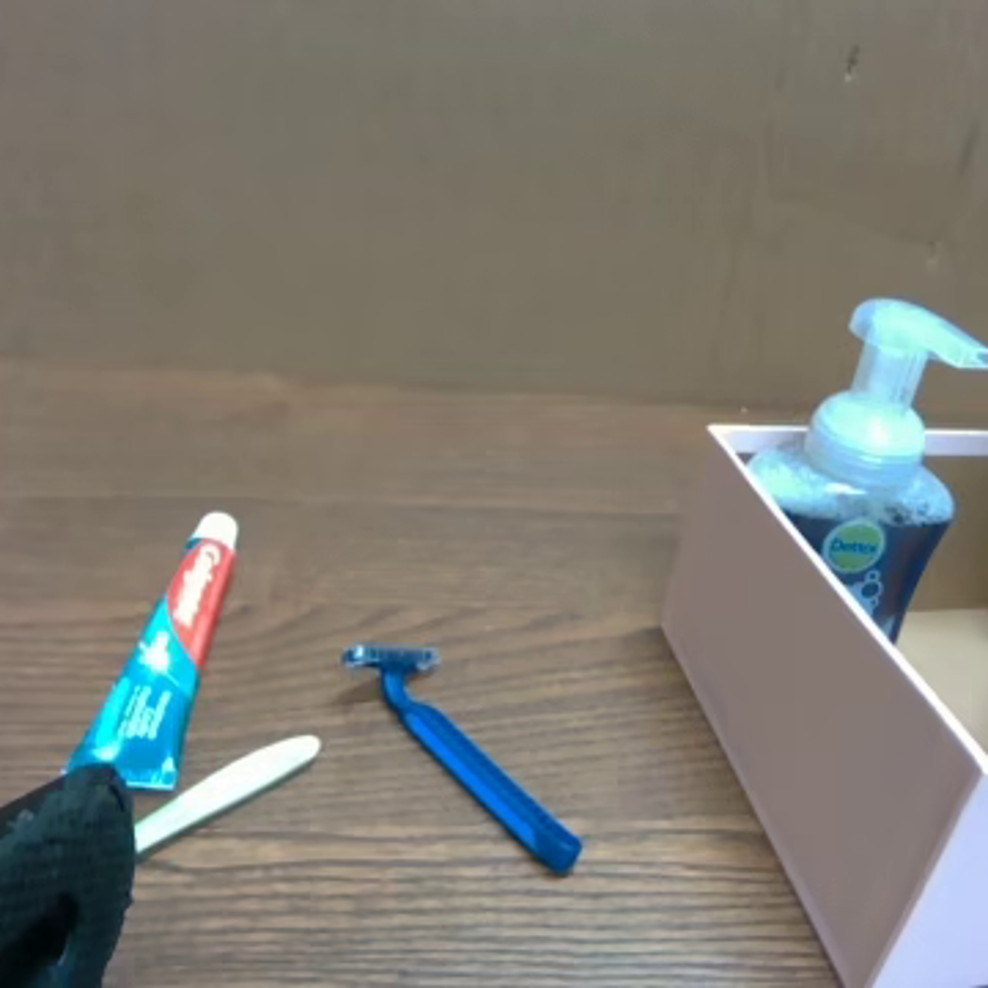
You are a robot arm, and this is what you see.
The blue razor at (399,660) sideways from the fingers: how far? 0.070 m left
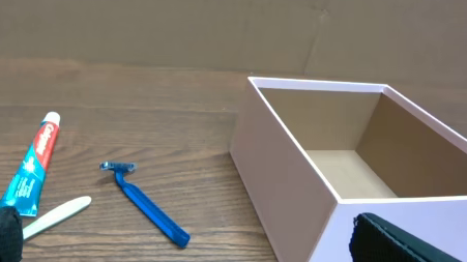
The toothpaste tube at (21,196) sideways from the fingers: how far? 0.149 m left
